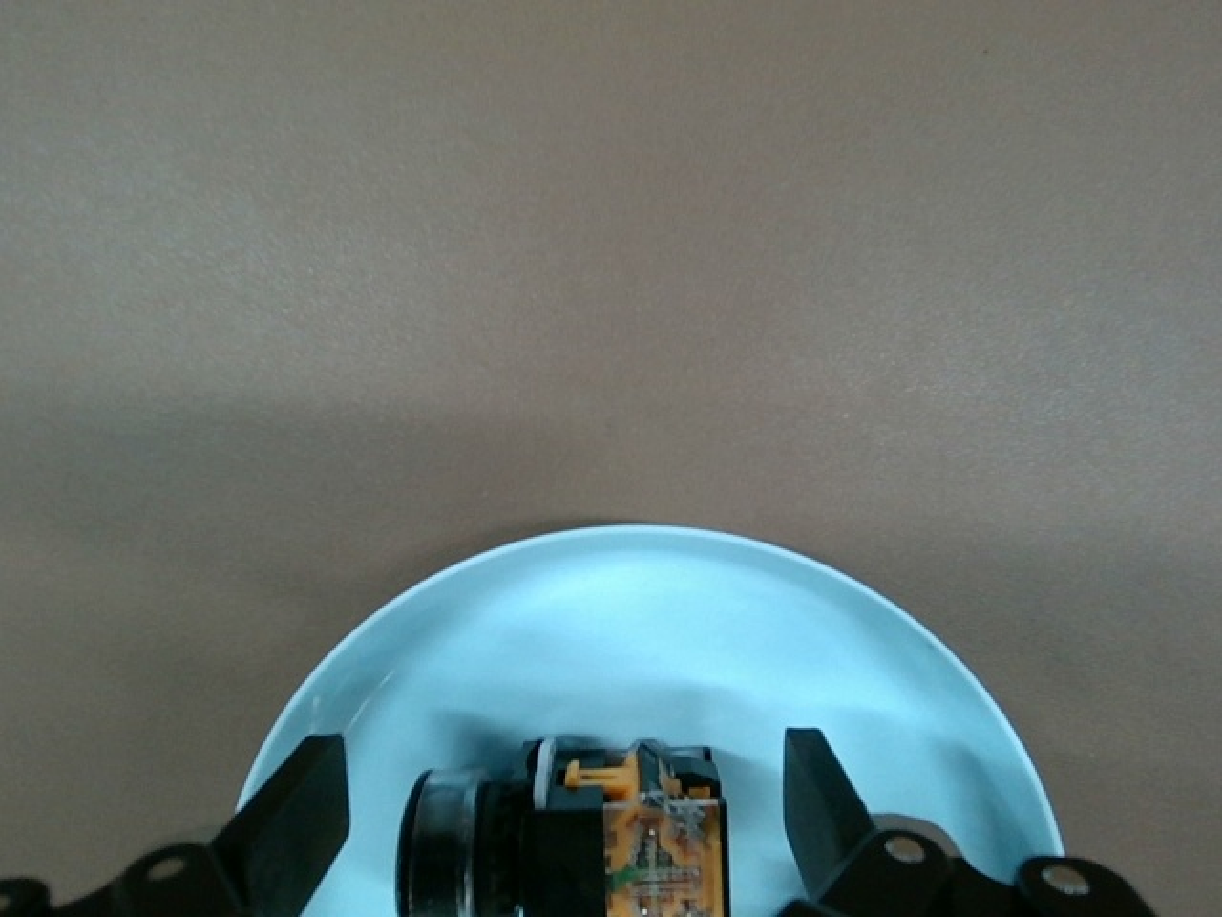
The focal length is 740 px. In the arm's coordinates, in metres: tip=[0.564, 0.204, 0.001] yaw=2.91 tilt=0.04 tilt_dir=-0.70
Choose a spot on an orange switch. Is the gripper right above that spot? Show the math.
Orange switch: at (606, 841)
Going straight down, the gripper lands at: (570, 746)
Gap right in the picture: about 0.008 m
Gap up in the picture: about -0.013 m
Picture right, in the arm's axes = (cos(yaw), sin(yaw)) = (cos(2.91), sin(2.91)) = (-0.973, 0.230)
Picture up, in the arm's axes = (-sin(yaw), cos(yaw)) = (-0.230, -0.973)
Move = gap right * picture right + gap up * picture up = 0.008 * (-0.973, 0.230) + (-0.013) * (-0.230, -0.973) = (-0.005, 0.014) m
Target = tip + move = (0.564, 0.204) + (-0.005, 0.014) = (0.559, 0.218) m
Distance to move = sqrt((-0.005)^2 + 0.014^2) = 0.015 m
Lined up (within 0.02 m)? 0.015 < 0.02, so yes
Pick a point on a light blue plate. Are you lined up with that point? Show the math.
Light blue plate: at (667, 612)
Going straight down, the gripper lands at: (570, 746)
Gap right in the picture: about 0.022 m
Gap up in the picture: about 0.028 m
Picture right, in the arm's axes = (cos(yaw), sin(yaw)) = (cos(2.91), sin(2.91)) = (-0.973, 0.230)
Picture up, in the arm's axes = (-sin(yaw), cos(yaw)) = (-0.230, -0.973)
Move = gap right * picture right + gap up * picture up = 0.022 * (-0.973, 0.230) + 0.028 * (-0.230, -0.973) = (-0.028, -0.022) m
Target = tip + move = (0.564, 0.204) + (-0.028, -0.022) = (0.536, 0.182) m
Distance to move = sqrt((-0.028)^2 + (-0.022)^2) = 0.036 m
Lined up (within 0.02 m)? 0.036 >= 0.02, so no
